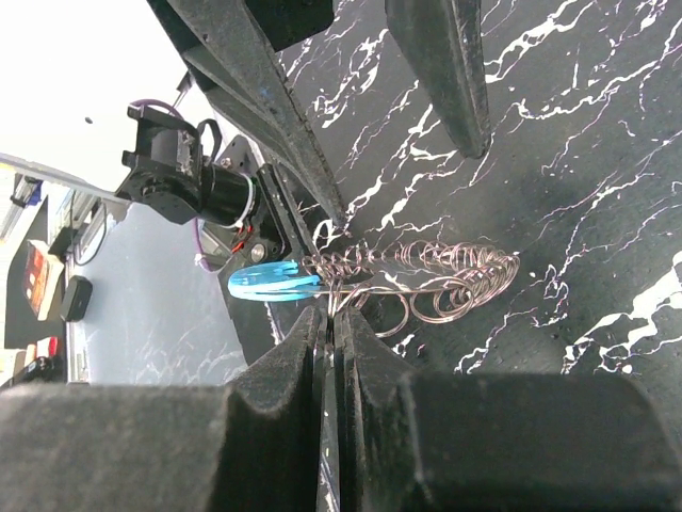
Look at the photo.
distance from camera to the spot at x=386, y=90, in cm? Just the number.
38.0
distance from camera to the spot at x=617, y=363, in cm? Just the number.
22.5
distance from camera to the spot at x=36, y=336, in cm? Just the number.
89.2
